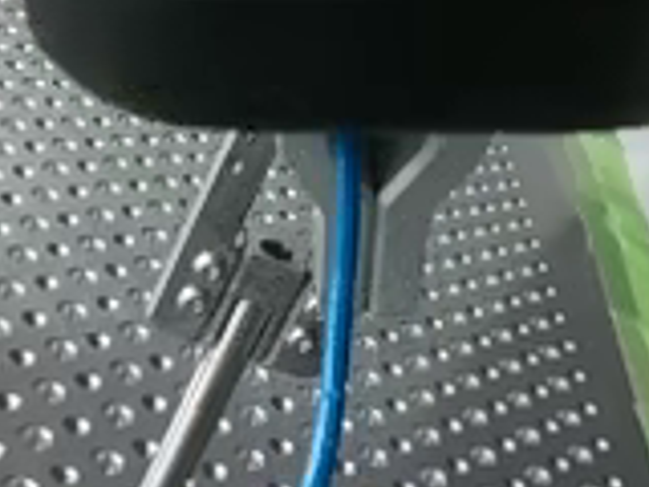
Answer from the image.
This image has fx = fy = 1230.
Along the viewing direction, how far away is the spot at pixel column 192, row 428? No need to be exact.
roughly 22 cm

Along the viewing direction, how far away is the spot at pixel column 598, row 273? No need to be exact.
roughly 56 cm

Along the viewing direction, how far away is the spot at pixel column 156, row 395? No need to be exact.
roughly 36 cm

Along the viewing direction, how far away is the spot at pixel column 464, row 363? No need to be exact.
roughly 45 cm

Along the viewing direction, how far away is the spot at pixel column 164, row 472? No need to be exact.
roughly 22 cm

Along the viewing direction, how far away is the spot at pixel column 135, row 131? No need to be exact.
roughly 49 cm

